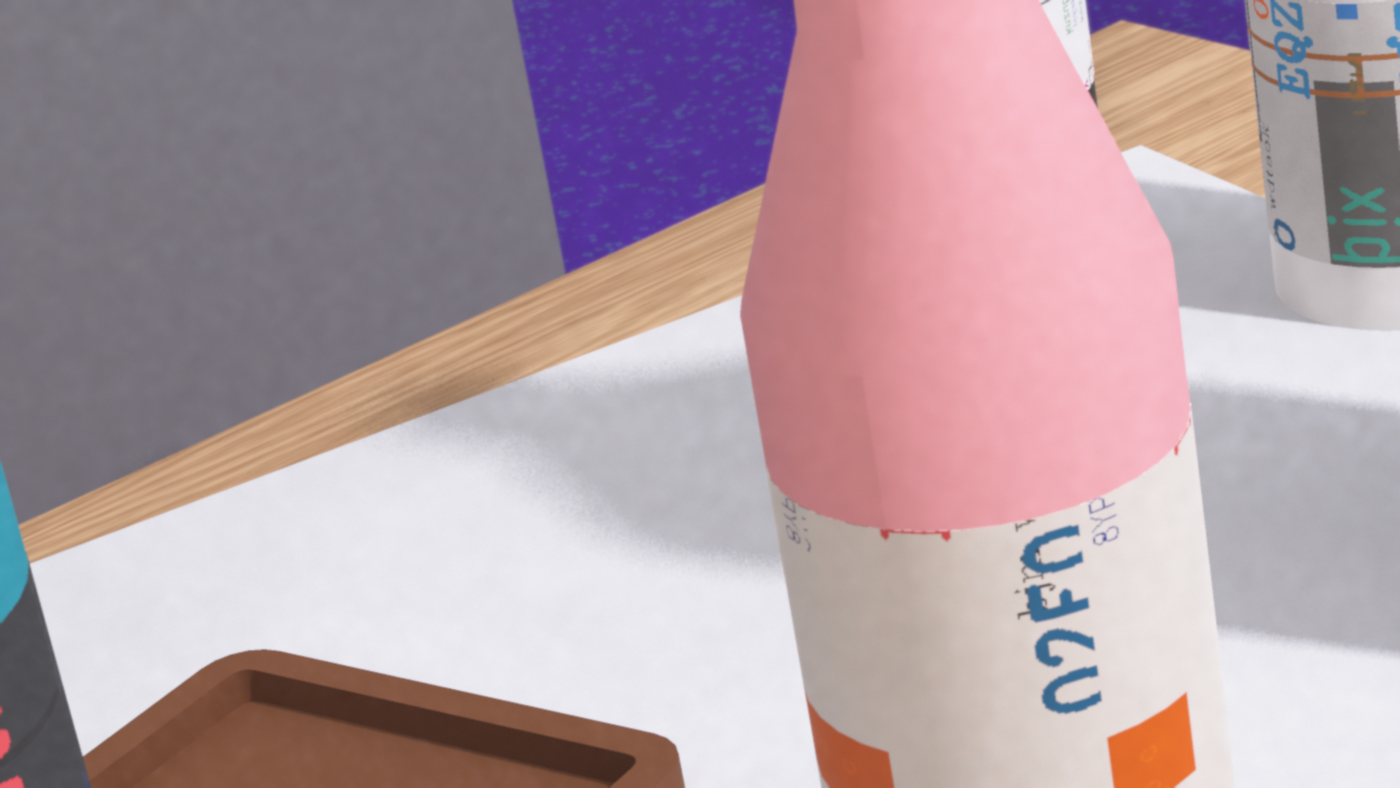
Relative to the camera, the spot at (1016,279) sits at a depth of 46 centimeters.
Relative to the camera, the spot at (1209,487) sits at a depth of 72 centimeters.
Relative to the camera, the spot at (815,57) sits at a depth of 47 centimeters.
